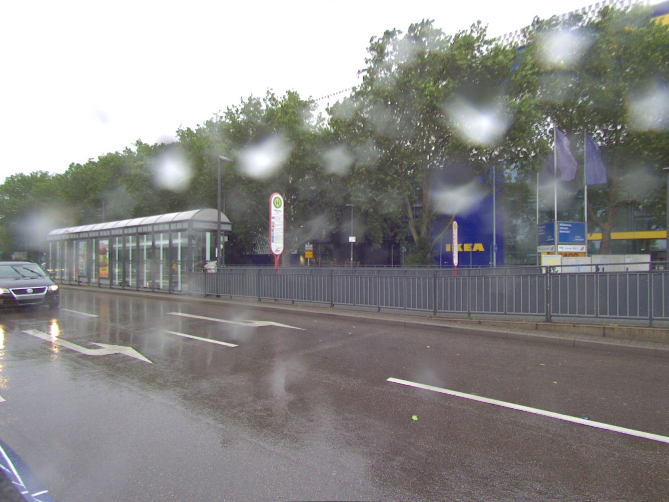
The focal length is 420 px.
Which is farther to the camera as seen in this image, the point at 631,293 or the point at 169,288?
the point at 169,288

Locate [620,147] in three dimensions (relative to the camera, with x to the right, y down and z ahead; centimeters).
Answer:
(1975, -695, 2866)

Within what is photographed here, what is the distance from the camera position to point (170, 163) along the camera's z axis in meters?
46.5

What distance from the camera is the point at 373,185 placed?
31333 mm

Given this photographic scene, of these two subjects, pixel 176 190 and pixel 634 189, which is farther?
pixel 176 190

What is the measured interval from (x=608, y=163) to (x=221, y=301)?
36818 mm

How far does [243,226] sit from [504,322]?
1764 inches

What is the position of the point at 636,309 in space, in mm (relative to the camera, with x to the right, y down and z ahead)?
(4618, 873, 6371)

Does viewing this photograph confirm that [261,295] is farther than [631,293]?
Yes

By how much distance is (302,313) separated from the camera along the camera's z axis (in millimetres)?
10156

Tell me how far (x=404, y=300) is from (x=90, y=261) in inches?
719

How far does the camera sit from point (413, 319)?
8.52 metres

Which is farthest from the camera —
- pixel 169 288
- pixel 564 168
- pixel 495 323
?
pixel 564 168

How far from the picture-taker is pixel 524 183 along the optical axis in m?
37.0

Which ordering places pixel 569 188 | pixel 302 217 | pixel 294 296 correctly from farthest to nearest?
pixel 302 217, pixel 569 188, pixel 294 296

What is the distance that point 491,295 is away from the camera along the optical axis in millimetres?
7838

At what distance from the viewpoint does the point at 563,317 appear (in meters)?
7.36

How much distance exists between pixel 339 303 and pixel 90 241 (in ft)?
55.9

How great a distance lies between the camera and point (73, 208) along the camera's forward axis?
62.4 metres

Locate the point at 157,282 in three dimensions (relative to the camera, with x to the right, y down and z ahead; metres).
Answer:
(-7.16, 1.23, 16.89)

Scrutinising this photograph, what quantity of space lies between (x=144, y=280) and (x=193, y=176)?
24095mm

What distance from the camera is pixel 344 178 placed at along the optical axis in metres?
36.2

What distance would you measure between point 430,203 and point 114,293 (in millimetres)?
25906
